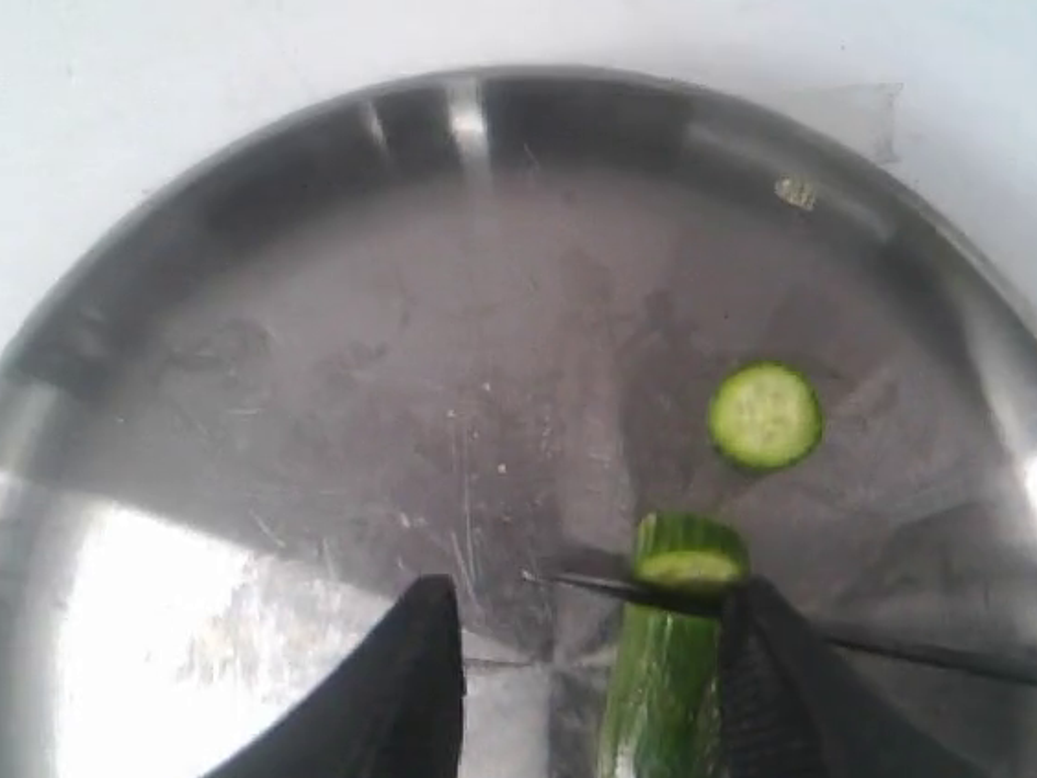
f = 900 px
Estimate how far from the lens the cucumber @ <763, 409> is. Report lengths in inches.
About 7.9in from the camera.
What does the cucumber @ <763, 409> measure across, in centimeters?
About 2.4cm across.
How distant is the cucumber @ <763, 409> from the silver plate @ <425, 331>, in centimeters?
Looks like 7.8cm.
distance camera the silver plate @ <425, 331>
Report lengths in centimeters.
The camera is 20.4cm from the silver plate @ <425, 331>.
